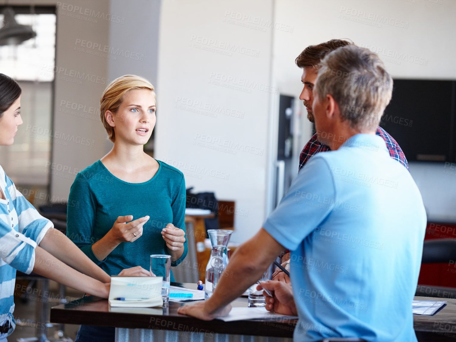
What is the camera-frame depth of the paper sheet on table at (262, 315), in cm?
426.1
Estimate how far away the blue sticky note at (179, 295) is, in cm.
442.7
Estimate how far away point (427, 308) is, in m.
4.445
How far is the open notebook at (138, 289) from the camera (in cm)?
430.1
